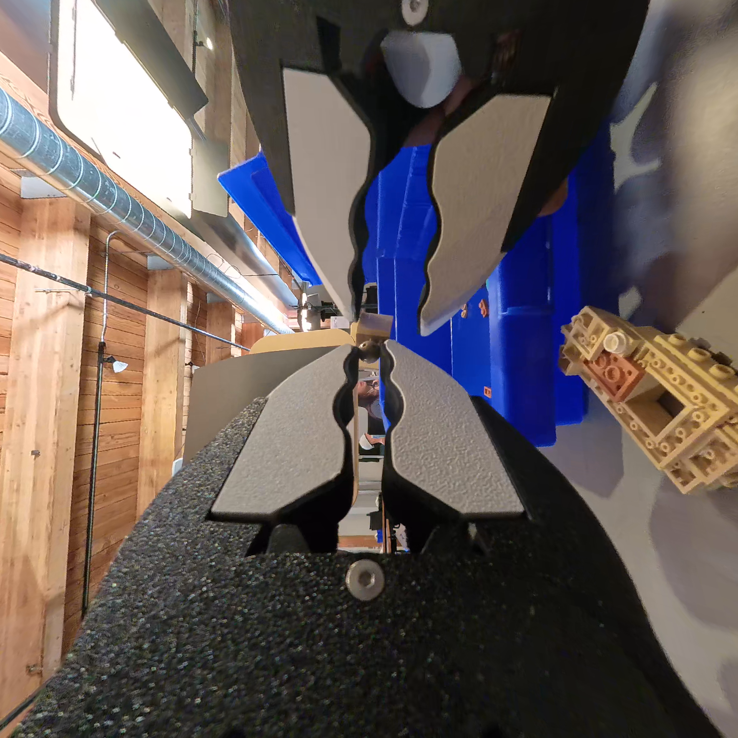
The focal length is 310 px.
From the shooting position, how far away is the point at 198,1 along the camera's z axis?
13.345 feet

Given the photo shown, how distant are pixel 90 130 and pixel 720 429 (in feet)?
2.40

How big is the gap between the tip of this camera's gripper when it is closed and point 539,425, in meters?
0.09

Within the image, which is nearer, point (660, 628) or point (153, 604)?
point (153, 604)

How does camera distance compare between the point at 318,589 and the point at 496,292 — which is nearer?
the point at 318,589

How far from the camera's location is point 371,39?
7.5 cm

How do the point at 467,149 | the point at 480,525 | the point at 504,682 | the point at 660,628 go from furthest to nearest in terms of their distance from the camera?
the point at 660,628 > the point at 467,149 > the point at 480,525 > the point at 504,682

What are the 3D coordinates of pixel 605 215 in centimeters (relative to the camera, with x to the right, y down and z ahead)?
(11.2, -7.3, 14.6)

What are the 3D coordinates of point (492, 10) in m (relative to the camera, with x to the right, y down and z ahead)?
(0.026, -0.076, 0.065)

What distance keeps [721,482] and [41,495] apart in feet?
10.18

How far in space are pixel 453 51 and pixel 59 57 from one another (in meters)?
0.66

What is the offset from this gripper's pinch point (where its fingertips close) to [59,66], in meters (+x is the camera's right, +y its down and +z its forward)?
(-0.426, -0.408, 0.283)

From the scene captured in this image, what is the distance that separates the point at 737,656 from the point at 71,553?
383.4 centimetres

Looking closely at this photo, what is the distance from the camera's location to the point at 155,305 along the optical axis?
3.44 meters

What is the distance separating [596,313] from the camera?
0.12 meters

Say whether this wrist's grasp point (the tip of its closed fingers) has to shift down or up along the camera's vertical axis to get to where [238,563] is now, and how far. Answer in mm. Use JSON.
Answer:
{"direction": "down", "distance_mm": 42}

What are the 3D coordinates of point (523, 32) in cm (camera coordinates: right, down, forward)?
(3.4, -7.5, 6.9)

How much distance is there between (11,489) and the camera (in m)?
2.06

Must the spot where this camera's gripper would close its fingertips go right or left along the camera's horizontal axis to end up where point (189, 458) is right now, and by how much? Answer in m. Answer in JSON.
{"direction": "left", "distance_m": 0.404}

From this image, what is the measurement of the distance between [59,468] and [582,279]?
3.03 meters

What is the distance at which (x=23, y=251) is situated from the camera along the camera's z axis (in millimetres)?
2217

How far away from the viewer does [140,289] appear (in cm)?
335.7

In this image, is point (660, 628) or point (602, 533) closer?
point (602, 533)

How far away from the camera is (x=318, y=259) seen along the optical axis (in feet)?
0.41

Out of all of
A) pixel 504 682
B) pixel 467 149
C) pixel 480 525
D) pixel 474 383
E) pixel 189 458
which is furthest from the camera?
pixel 189 458

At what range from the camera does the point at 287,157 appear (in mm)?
99

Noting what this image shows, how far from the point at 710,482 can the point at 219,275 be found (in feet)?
13.08
